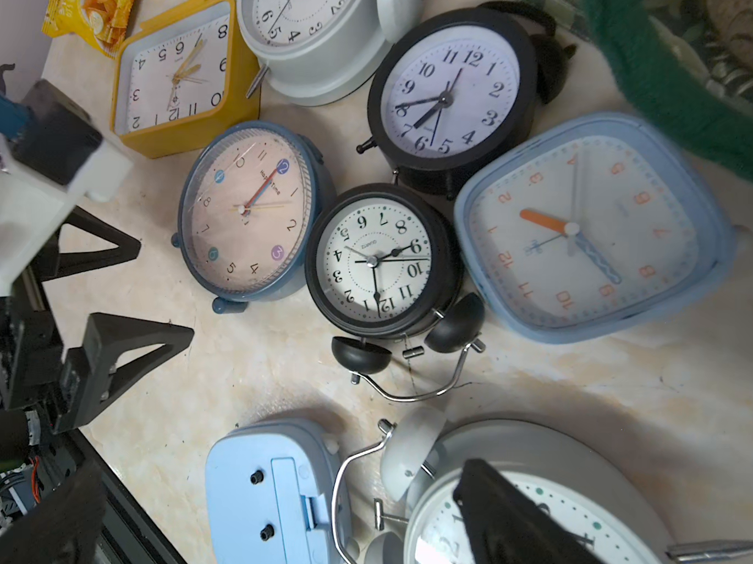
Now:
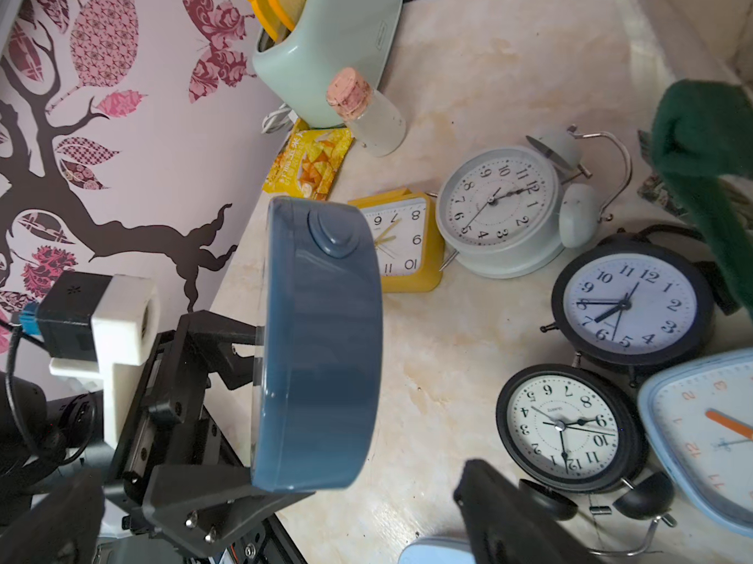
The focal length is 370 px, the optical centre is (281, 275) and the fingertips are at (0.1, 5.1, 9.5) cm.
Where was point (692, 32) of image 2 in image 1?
out of view
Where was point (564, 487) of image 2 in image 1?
[376, 332]
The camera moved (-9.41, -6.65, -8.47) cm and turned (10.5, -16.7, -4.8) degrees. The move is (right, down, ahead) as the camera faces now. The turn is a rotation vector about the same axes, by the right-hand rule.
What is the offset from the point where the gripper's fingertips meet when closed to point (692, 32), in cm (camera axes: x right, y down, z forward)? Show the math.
Same point in image 1: out of view, so can't triangulate
Depth by eye ≈ 14.3 cm
Right of the camera ≈ 16.0 cm
Down from the camera ≈ -8.8 cm
Offset = (right, down, depth) - fingertips = (16.0, -8.8, 14.3) - (0.1, 5.1, 9.5) = (15.9, -13.9, 4.8) cm
Between the fingers? no
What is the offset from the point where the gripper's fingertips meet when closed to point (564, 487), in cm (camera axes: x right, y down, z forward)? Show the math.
Same point in image 1: (376, 332)
Lens distortion: small
Without the rotation = (376, 332) rotated by (-10.5, 16.7, 4.8) degrees = (504, 432)
Disparity in x = 504 - 564 = -60 px
Pixels from centre = 504 - 281 = 223 px
Depth = (focal length · move right - pixels from centre · move ahead) / disparity = (370 · (-9.41) - 223 · (-8.47)) / (-60) = (-3481.7 - (-1888.81)) / (-60) = -1592.89 / (-60) = 26.5 cm
Right of the camera ≈ 20.3 cm
Down from the camera ≈ 14.2 cm
Offset = (right, down, depth) - fingertips = (20.3, 14.2, 26.5) - (0.1, 5.1, 9.5) = (20.2, 9.1, 17.0) cm
Between the fingers? no
